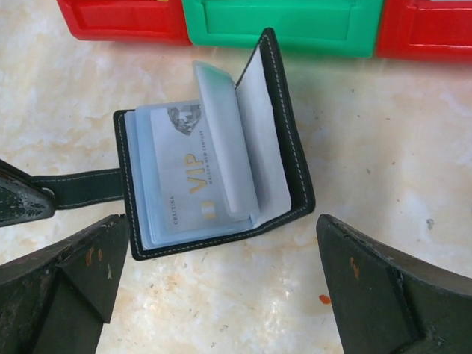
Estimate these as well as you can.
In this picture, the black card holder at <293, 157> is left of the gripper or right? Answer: right
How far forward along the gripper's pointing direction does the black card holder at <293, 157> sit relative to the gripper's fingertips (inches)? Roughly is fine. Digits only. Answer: 1
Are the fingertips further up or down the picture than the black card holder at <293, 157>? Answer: down
